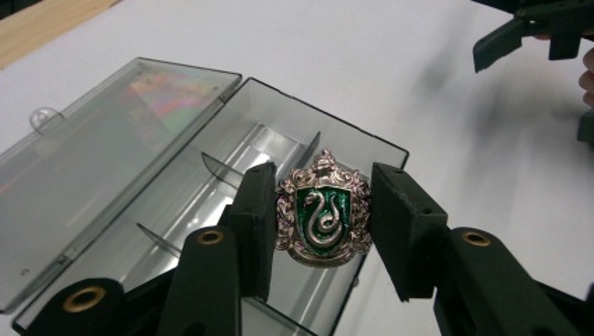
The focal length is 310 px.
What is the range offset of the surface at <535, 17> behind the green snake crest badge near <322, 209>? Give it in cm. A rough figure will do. The surface at <535, 17> is 13 cm farther back.
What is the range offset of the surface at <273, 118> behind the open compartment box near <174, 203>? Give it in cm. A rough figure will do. The surface at <273, 118> is 4 cm farther back.
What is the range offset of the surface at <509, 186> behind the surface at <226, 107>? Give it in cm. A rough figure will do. The surface at <509, 186> is 4 cm farther back.
